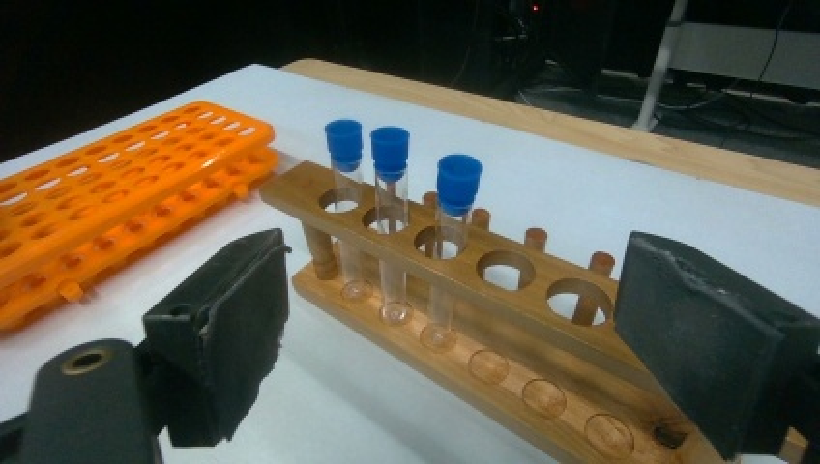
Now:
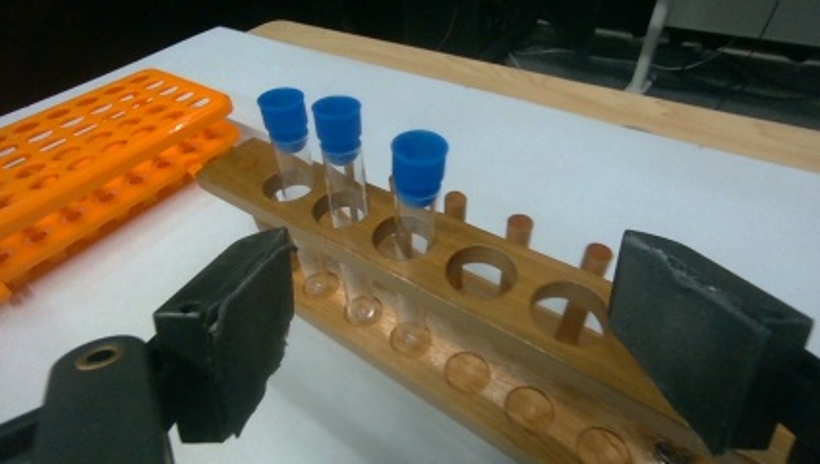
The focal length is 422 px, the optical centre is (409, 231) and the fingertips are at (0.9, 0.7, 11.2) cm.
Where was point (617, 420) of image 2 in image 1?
[621, 408]
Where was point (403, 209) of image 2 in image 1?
[442, 219]
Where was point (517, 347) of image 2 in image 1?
[535, 327]
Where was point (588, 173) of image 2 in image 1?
[595, 198]
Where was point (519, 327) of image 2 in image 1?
[537, 311]
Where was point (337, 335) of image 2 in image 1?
[371, 334]
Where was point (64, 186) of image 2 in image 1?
[132, 200]
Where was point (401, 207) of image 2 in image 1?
[441, 217]
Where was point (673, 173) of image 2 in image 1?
[673, 200]
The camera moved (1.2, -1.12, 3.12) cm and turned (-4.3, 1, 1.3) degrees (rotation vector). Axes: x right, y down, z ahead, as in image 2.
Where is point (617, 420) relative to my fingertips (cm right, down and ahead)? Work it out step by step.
Match in image 1: (621, 408)
Lens distortion: small
With the camera's turn undone = (621, 408) rotated by (4.3, -1, -1.3) degrees = (610, 366)
Parallax in y = 366 - 420 = -54 px
Pixels from centre = 366 - 231 = 135 px
Depth = (focal length × move down - pixels from centre × move ahead) / parallax = (422 × (-1.12) - 135 × 3.12) / (-54) = (-472.64 - 421.2) / (-54) = -893.84 / (-54) = 16.6 cm
Right of the camera = (x - centre x) × depth / focal length = (617 - 409) × 16.6 / 422 = 8.2 cm
Down from the camera = (y - centre y) × depth / focal length = (420 - 231) × 16.6 / 422 = 7.4 cm
From the fingertips = (right, down, depth) - fingertips = (8.2, 7.4, 16.6) - (0.9, 0.7, 11.2) = (7.3, 6.7, 5.4) cm
Between the fingers? no
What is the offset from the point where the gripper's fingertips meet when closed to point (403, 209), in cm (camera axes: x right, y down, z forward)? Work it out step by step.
Match in image 1: (442, 219)
Lens distortion: small
With the camera's turn undone = (442, 219) rotated by (4.3, -1, -1.3) degrees = (434, 187)
Parallax in x = 434 - 403 = 31 px
Pixels from centre = 434 - 409 = 25 px
Depth = (focal length × move right - pixels from centre × move ahead) / parallax = (422 × 1.2 - 25 × 3.12) / 31 = (506.4 - 78) / 31 = 428.4 / 31 = 13.8 cm
Right of the camera = (x - centre x) × depth / focal length = (403 - 409) × 13.8 / 422 = -0.2 cm
Down from the camera = (y - centre y) × depth / focal length = (209 - 231) × 13.8 / 422 = -0.7 cm
From the fingertips = (right, down, depth) - fingertips = (-0.2, -0.7, 13.8) - (0.9, 0.7, 11.2) = (-1.1, -1.4, 2.6) cm
Between the fingers? no
